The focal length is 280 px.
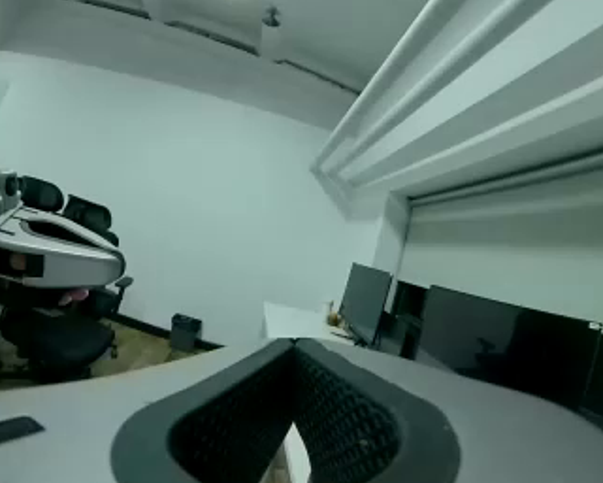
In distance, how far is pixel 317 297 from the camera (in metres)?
2.919

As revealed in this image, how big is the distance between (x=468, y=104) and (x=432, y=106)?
0.364m

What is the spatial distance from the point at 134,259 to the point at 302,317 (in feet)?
5.701

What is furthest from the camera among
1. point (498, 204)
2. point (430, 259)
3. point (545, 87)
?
point (430, 259)

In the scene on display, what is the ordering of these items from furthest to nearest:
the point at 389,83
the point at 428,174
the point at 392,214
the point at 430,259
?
the point at 392,214 → the point at 430,259 → the point at 428,174 → the point at 389,83

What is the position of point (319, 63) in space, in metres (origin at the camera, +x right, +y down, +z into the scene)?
(0.221, -2.066, 2.926)

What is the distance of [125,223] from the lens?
2.532m

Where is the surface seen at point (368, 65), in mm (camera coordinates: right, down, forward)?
(744, -1891, 2693)

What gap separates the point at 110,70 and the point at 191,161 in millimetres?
1500

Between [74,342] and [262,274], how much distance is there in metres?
1.773

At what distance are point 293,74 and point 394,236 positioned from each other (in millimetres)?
2200

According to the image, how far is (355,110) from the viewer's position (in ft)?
4.839

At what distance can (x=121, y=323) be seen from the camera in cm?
253.4

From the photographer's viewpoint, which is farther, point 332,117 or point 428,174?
point 332,117

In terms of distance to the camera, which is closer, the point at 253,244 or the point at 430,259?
the point at 430,259

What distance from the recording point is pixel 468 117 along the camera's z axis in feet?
3.850

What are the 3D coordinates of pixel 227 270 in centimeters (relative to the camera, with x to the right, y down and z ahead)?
(-72.2, 29.2, 274.1)

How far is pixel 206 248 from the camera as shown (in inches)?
106.25

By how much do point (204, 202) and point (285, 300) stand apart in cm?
126.2

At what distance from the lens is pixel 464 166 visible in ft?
4.214

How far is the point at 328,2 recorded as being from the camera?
1.996 metres

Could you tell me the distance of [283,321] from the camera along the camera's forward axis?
1827 millimetres

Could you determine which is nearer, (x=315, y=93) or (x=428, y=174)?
(x=428, y=174)
